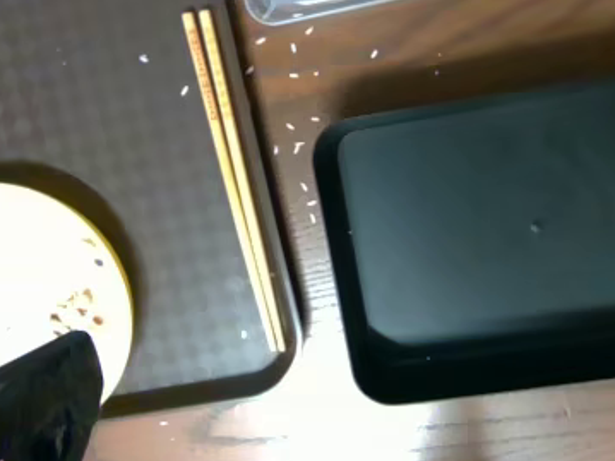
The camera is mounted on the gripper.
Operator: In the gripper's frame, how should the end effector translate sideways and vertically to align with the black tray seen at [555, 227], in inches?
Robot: right: 4.9 inches and down: 4.4 inches
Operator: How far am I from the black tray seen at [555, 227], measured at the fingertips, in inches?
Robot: about 11.9 inches
